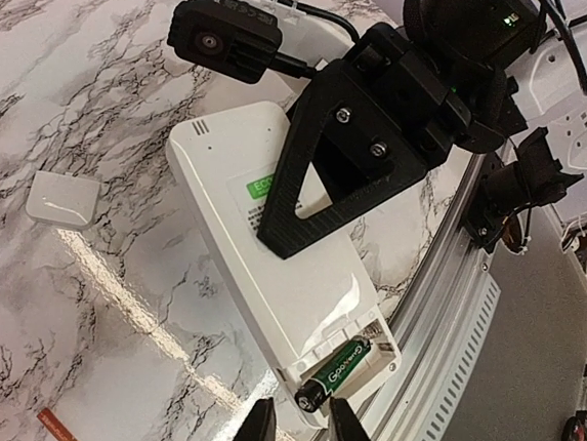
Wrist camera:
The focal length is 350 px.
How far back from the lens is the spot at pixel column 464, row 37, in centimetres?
15.9
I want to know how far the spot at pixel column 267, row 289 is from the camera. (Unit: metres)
0.124
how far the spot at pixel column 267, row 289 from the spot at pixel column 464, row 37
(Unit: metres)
0.169
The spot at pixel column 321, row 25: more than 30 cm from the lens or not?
No
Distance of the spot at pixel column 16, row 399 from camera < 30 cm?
Yes
